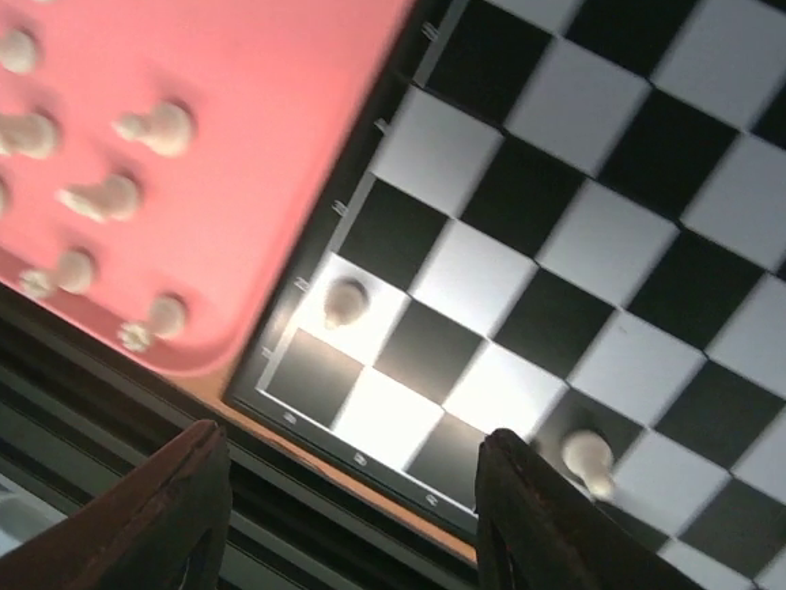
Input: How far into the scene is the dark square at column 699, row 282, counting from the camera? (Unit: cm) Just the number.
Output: 17.0
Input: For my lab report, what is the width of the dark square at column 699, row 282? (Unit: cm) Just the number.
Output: 2.8
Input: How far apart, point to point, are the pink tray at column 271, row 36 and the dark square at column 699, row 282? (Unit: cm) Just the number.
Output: 16.8
